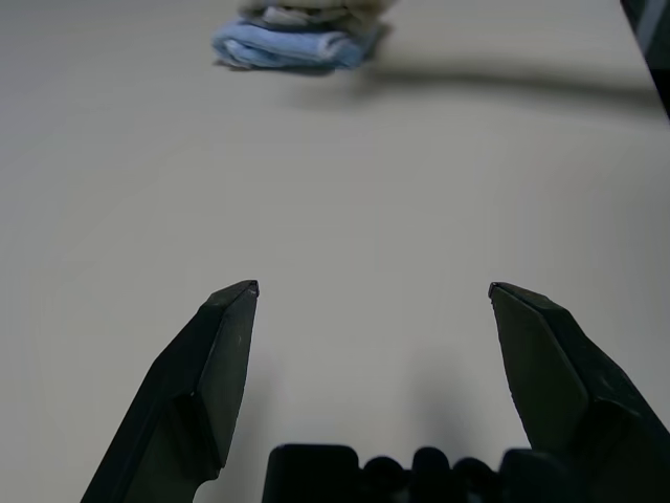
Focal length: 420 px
Q1. Between the point at (x=140, y=191) and the point at (x=557, y=362), which is at greater depth?
A1. the point at (x=140, y=191)

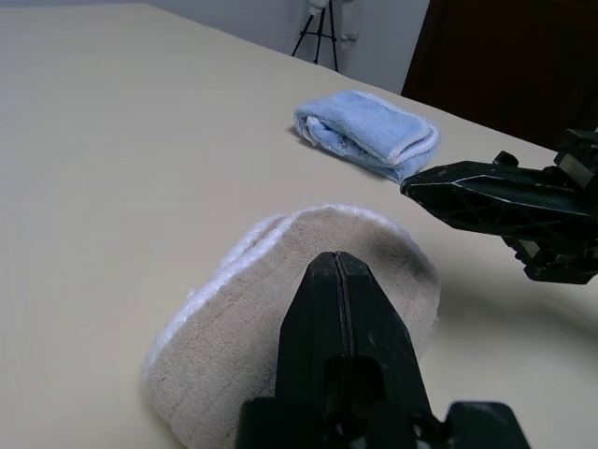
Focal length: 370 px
Q2. Between the point at (x=453, y=68) and the point at (x=300, y=50), which is at greater depth?
A2. the point at (x=300, y=50)

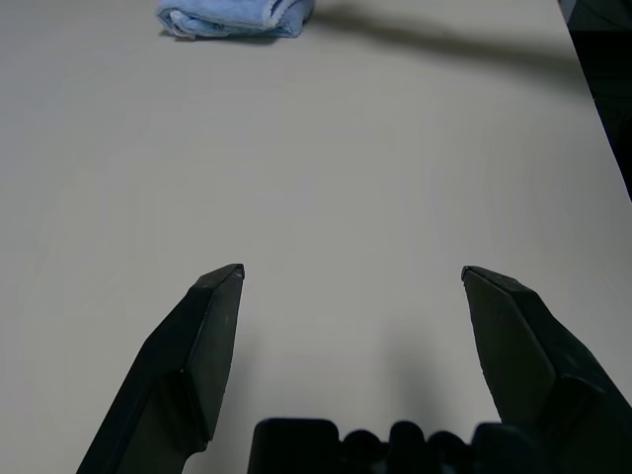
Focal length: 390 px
Q3. Between the point at (x=244, y=316) and the point at (x=123, y=220), which is at greater depth?
A3. the point at (x=123, y=220)

